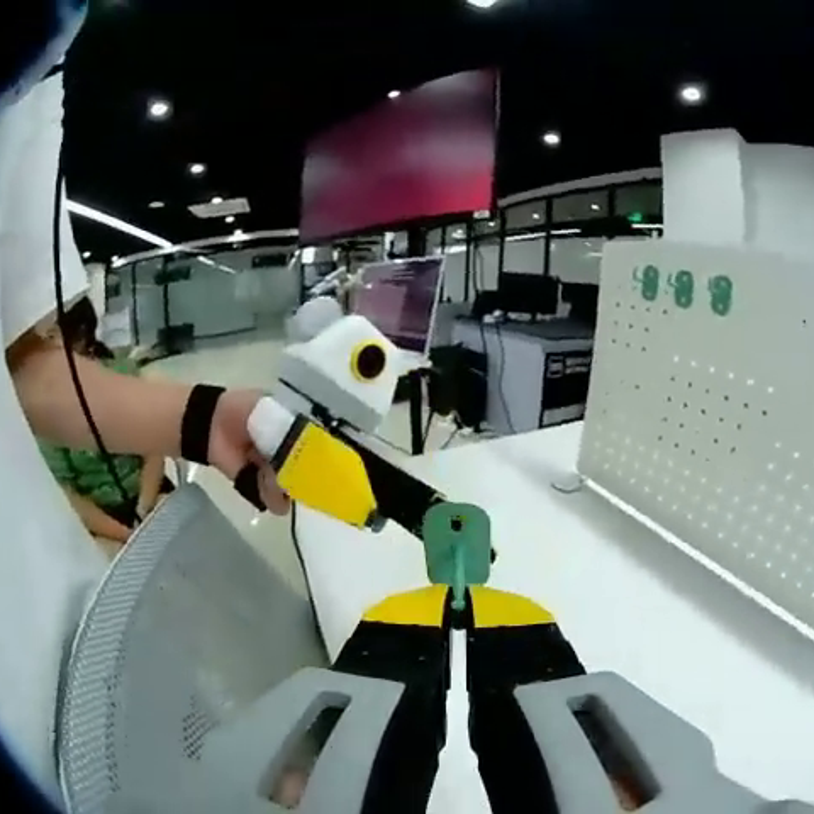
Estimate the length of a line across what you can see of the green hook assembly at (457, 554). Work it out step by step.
True span ≈ 2.5 cm
Opposite edges: (426, 559), (492, 550)
Apparent span = √((492 - 426)² + (559 - 550)²) = 67 px
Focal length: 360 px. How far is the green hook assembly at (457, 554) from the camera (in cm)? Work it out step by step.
Depth = focal length × true span / apparent span = 360 × 2.5 / 67 = 13.4 cm
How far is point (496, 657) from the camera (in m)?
0.068
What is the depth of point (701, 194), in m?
1.776
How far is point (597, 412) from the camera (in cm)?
50.6
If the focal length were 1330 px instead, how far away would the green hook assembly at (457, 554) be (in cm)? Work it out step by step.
Depth = focal length × true span / apparent span = 1330 × 2.5 / 67 = 49.6 cm
